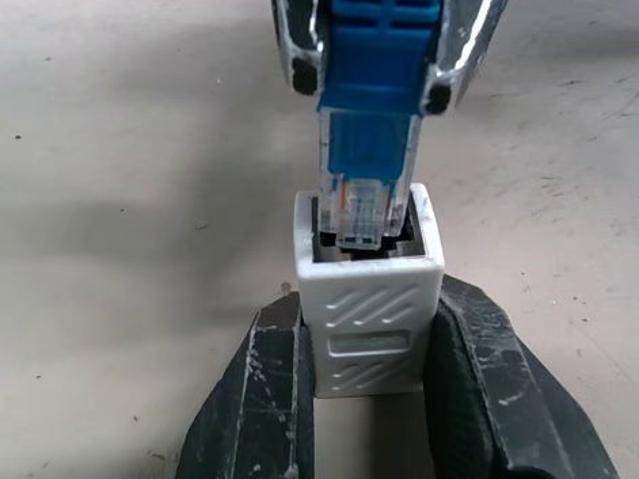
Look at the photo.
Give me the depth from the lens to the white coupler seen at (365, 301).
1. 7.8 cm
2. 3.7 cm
1
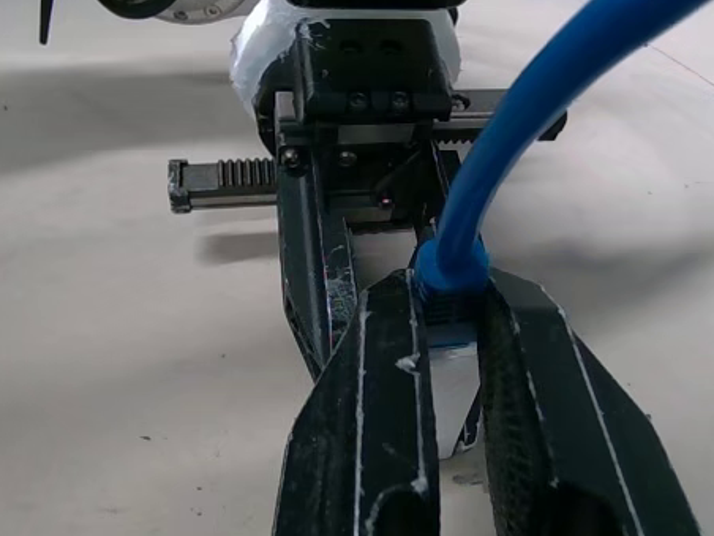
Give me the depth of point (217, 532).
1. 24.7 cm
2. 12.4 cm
2
